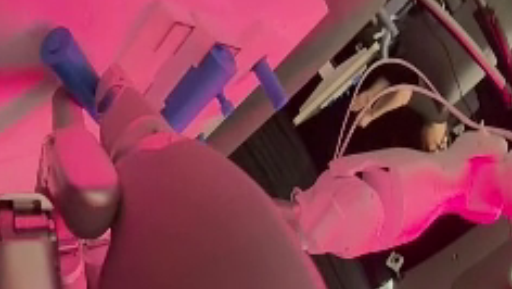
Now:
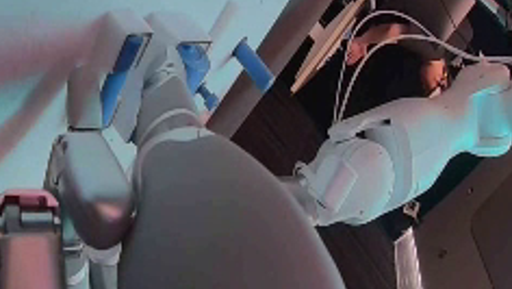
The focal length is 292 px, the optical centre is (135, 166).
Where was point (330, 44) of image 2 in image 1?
[338, 86]
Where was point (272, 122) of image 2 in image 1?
[271, 148]
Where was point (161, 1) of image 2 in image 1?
[201, 3]
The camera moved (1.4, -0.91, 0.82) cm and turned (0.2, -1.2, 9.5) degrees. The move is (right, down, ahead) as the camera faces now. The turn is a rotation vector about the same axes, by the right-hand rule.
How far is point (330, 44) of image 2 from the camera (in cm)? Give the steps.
Match in image 1: (338, 86)
Lens distortion: too large to triangulate
Depth by eye ≈ 130.6 cm
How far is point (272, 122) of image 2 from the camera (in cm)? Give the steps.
Match in image 1: (271, 148)
Lens distortion: too large to triangulate
Depth by eye ≈ 183.2 cm
